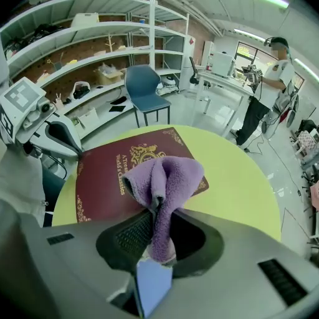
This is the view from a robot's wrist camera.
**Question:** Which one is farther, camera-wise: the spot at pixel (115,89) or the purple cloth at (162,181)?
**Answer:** The spot at pixel (115,89)

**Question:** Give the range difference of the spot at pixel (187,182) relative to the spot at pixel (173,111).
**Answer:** -1.59 meters

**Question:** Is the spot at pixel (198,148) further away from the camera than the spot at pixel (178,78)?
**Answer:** No

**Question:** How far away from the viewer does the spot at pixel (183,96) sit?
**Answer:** 2.13 meters

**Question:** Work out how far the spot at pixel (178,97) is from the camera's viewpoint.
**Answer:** 2.05 meters

